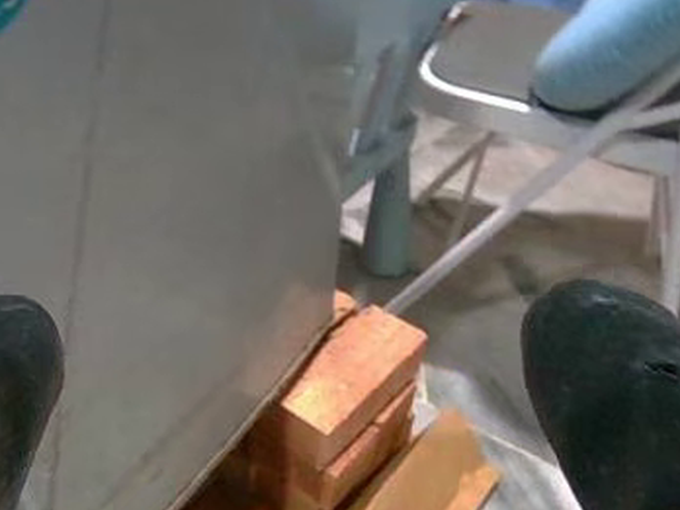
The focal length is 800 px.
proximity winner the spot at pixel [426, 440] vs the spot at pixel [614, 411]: the spot at pixel [614, 411]
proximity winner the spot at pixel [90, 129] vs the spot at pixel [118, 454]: the spot at pixel [90, 129]
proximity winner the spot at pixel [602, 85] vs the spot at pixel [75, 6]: the spot at pixel [75, 6]
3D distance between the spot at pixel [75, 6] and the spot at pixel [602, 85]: 0.658m
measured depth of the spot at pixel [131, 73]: 0.439m
